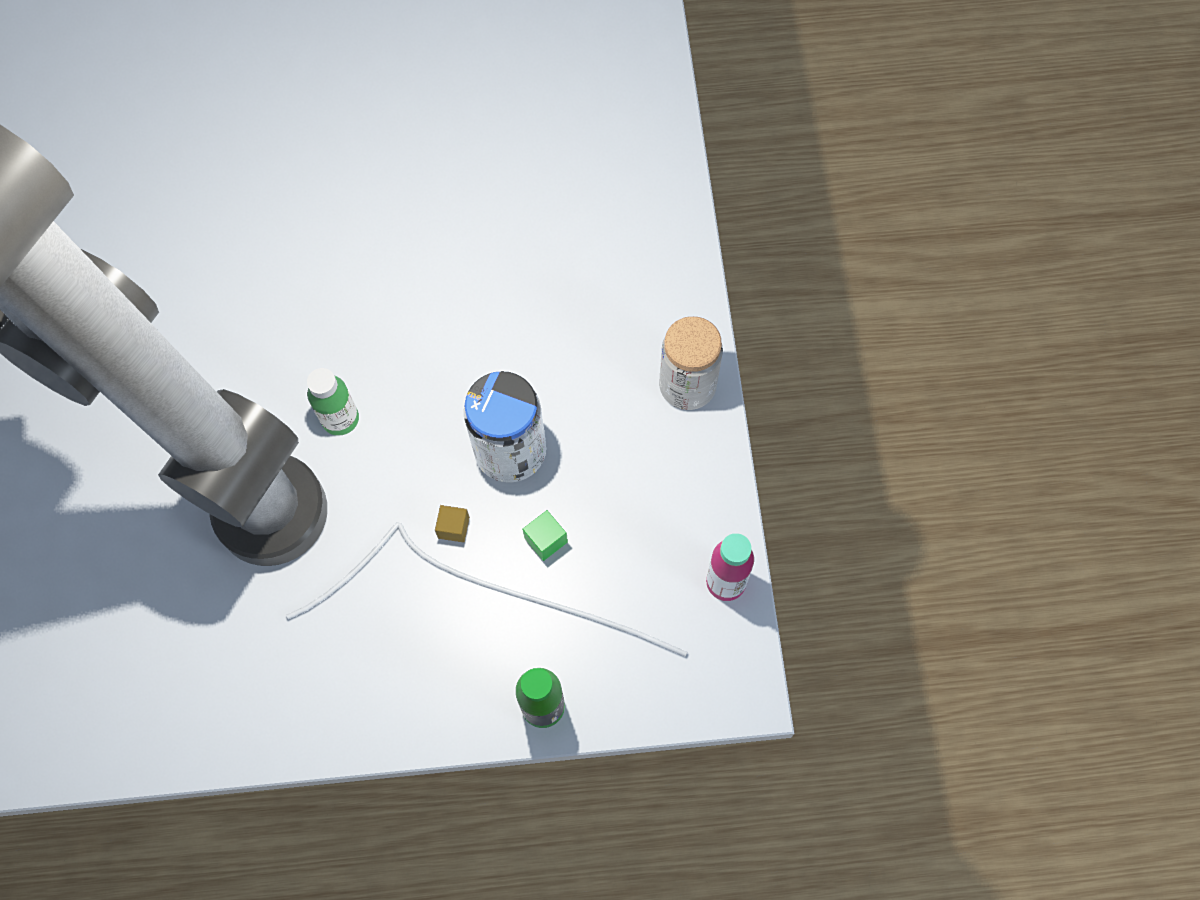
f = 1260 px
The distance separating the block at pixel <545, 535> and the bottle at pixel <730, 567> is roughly 0.2 m.
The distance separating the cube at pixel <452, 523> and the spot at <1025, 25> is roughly 1.9 m.
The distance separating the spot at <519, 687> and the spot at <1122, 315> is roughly 1.7 m.
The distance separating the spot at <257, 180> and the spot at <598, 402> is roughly 0.5 m.
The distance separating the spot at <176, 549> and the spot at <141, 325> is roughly 0.4 m.
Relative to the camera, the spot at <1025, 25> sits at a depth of 2.7 m.
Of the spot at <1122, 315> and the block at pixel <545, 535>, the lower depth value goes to the block at pixel <545, 535>.
